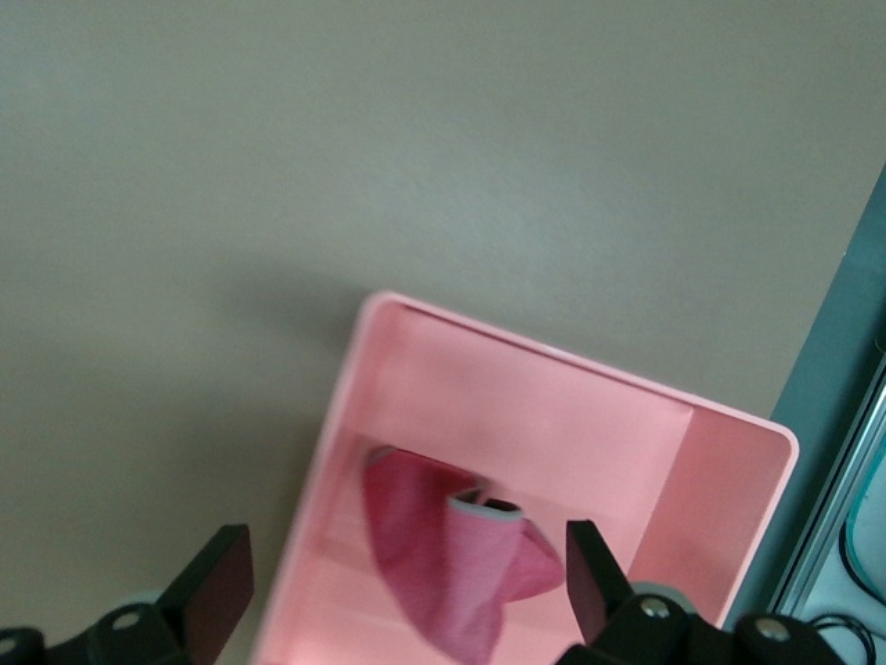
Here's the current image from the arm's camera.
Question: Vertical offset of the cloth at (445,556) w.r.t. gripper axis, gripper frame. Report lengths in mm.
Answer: 85 mm down

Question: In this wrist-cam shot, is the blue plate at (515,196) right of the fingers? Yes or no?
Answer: I don't see any blue plate in this image.

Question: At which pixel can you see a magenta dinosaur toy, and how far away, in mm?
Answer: No magenta dinosaur toy in view, so I can't say.

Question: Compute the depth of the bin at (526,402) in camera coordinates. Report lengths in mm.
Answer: 374 mm

